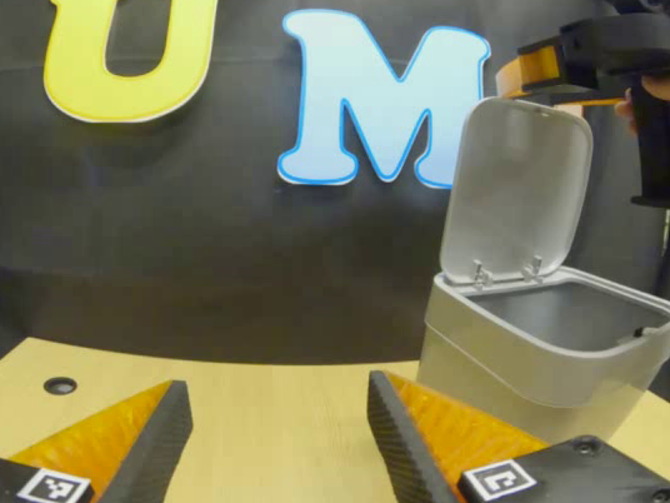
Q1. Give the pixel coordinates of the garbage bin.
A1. column 541, row 347

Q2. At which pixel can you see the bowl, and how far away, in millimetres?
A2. I don't see a bowl.

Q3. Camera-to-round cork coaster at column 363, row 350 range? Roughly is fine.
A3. I don't see the round cork coaster anywhere in the frame.

